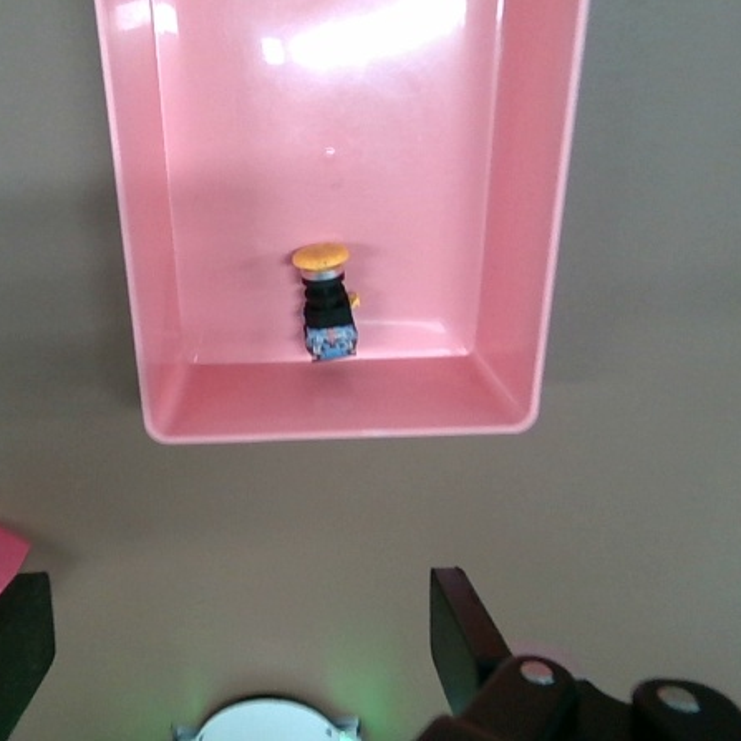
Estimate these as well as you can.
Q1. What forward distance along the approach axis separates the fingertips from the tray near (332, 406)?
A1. I'd say 26.5 centimeters.

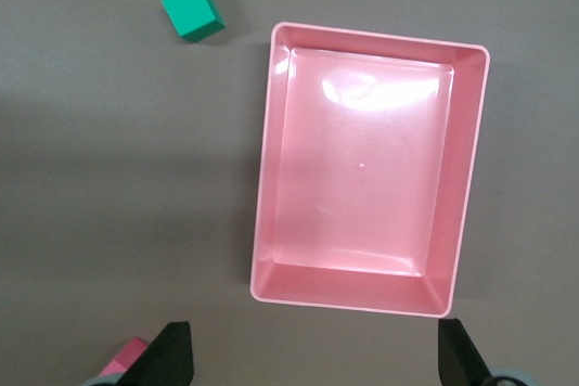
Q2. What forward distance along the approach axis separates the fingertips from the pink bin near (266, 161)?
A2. I'd say 33.5 centimeters.

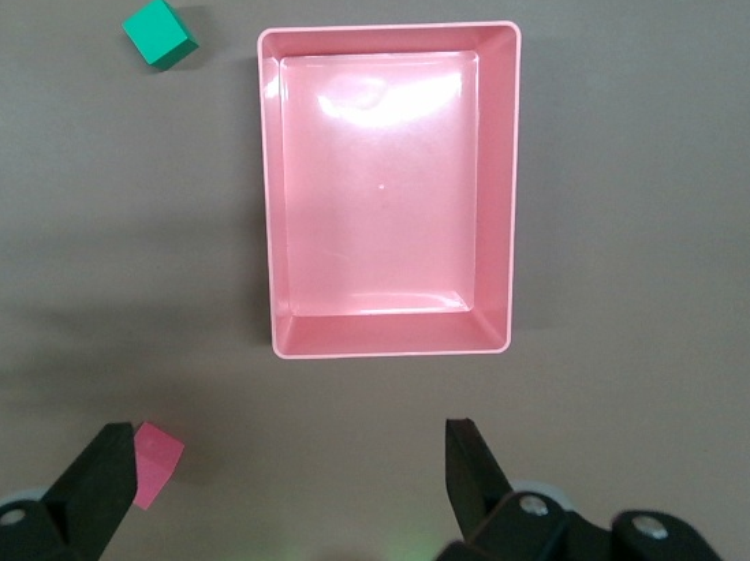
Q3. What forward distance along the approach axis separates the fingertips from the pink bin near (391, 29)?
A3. I'd say 35.4 centimeters.

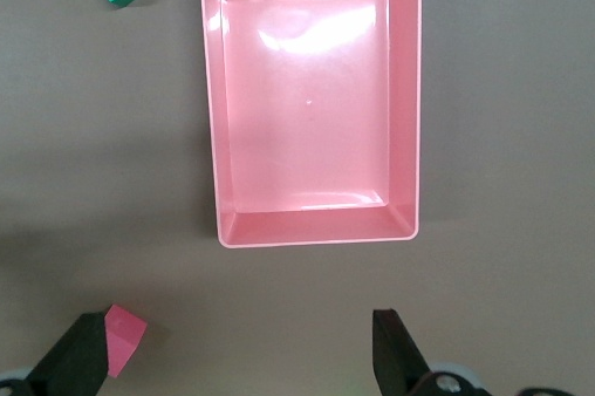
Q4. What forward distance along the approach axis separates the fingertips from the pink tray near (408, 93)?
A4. I'd say 39.2 centimeters.

